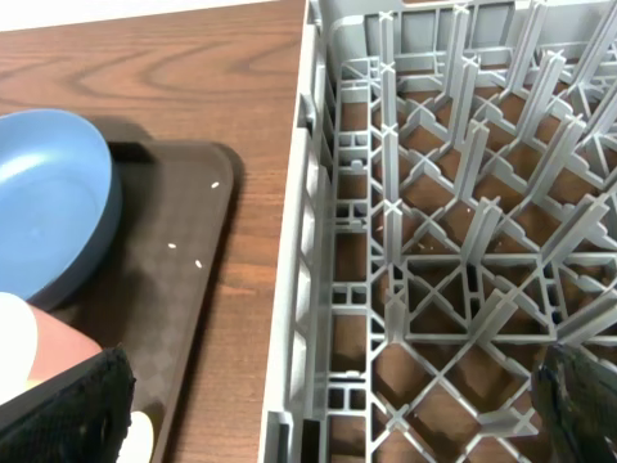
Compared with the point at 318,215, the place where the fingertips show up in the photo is lower.
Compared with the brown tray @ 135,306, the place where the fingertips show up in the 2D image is lower.
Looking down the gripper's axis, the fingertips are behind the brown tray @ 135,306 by 7.8 inches.
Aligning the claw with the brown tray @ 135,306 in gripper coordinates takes 5.9 inches to the left and 4.7 inches down.
